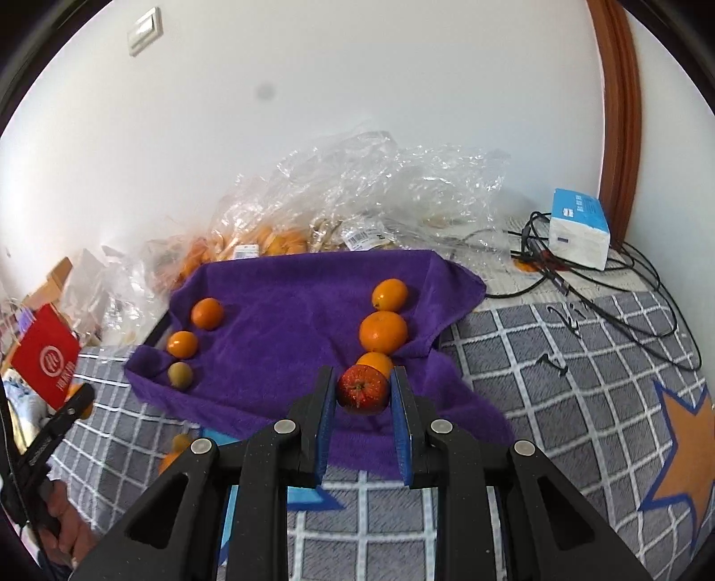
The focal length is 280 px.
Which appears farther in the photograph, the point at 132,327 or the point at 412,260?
the point at 132,327

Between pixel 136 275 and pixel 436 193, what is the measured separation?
479 millimetres

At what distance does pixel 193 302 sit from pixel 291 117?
0.306m

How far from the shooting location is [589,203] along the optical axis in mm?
283

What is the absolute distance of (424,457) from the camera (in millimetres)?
69

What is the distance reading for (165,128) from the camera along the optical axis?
0.326m

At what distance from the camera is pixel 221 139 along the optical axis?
355 mm

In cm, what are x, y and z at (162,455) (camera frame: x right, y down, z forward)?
(-19.1, 14.4, 18.0)

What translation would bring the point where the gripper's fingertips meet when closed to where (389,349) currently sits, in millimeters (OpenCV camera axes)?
(20, 0, 89)

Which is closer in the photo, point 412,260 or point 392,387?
point 392,387

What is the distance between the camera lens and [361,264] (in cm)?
30.2

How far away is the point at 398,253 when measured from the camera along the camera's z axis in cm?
28.9

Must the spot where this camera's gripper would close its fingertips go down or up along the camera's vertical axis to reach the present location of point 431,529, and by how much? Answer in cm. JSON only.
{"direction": "down", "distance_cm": 10.4}

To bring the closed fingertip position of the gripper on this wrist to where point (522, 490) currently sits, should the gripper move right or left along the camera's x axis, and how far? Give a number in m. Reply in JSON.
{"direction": "right", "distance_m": 0.038}

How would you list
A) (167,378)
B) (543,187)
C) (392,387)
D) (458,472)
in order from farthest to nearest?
(543,187)
(167,378)
(392,387)
(458,472)

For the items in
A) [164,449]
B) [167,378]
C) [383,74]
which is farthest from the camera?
[383,74]

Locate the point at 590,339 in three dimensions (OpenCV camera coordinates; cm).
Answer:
(21.9, 3.4, 19.8)

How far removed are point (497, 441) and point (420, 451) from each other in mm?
103

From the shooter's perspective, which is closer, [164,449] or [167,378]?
[164,449]

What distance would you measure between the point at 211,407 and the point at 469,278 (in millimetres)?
266

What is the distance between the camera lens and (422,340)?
208mm

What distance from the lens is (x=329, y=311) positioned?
28.4 centimetres

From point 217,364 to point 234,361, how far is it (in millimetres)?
22

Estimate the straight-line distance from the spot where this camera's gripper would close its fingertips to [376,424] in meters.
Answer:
0.074

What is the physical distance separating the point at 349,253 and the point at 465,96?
11.68 inches

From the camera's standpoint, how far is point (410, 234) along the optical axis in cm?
32.2

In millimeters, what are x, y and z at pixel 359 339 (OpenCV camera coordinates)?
(-3, 30, 232)
